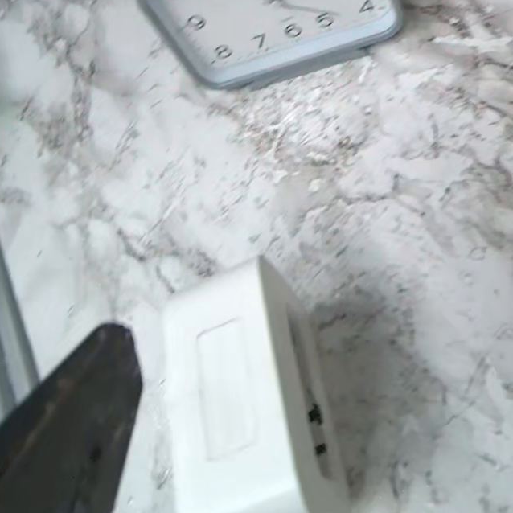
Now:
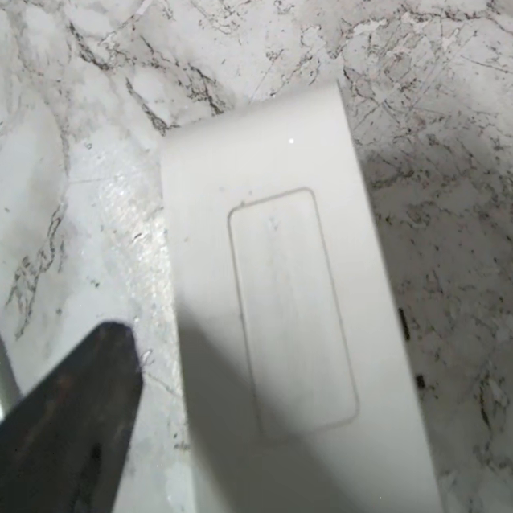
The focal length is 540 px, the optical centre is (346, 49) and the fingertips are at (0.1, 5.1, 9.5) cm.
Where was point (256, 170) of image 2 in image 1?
[213, 310]
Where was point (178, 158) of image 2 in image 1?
[171, 312]
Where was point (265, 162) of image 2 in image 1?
[218, 303]
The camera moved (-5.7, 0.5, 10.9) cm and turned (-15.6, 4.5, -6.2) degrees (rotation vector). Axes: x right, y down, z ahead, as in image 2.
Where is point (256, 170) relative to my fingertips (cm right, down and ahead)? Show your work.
Match in image 1: (213, 310)
Lens distortion: small
Without the rotation = (213, 310) rotated by (15.6, -4.5, 6.2) degrees = (162, 134)
Parallax in x = 162 - 256 = -94 px
Pixels from centre = 162 - 346 = -184 px
Depth = (focal length · move right - pixels from centre · move ahead) / parallax = (540 · (-5.7) - (-184) · 10.9) / (-94) = (-3078 - (-2005.6)) / (-94) = -1072.4 / (-94) = 11.4 cm
Right of the camera ≈ -1.9 cm
Down from the camera ≈ 2.4 cm
Offset = (right, down, depth) - fingertips = (-1.9, 2.4, 11.4) - (0.1, 5.1, 9.5) = (-2.0, -2.7, 1.9) cm
Between the fingers? no
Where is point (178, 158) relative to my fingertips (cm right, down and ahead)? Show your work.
Match in image 1: (171, 312)
Lens distortion: small
Without the rotation = (171, 312) rotated by (15.6, -4.5, 6.2) degrees = (121, 132)
Parallax in x = 121 - 178 = -57 px
Pixels from centre = 121 - 346 = -225 px
Depth = (focal length · move right - pixels from centre · move ahead) / parallax = (540 · (-5.7) - (-225) · 10.9) / (-57) = (-3078 - (-2452.5)) / (-57) = -625.5 / (-57) = 11.0 cm
Right of the camera = (x - centre x) · depth / focal length = (178 - 346) · 11.0 / 540 = -3.4 cm
Down from the camera = (y - centre y) · depth / focal length = (158 - 49) · 11.0 / 540 = 2.2 cm
Offset = (right, down, depth) - fingertips = (-3.4, 2.2, 11.0) - (0.1, 5.1, 9.5) = (-3.5, -2.9, 1.5) cm
Between the fingers? no
